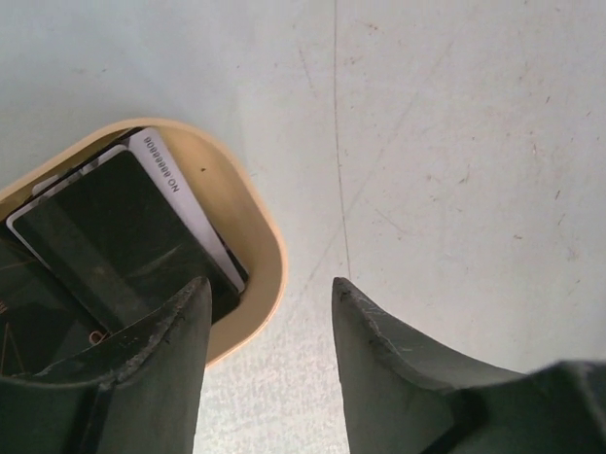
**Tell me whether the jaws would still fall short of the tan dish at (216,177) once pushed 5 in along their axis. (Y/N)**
N

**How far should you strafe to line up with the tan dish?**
1.0 in left

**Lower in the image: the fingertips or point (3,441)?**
point (3,441)

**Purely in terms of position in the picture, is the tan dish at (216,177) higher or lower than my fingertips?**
higher

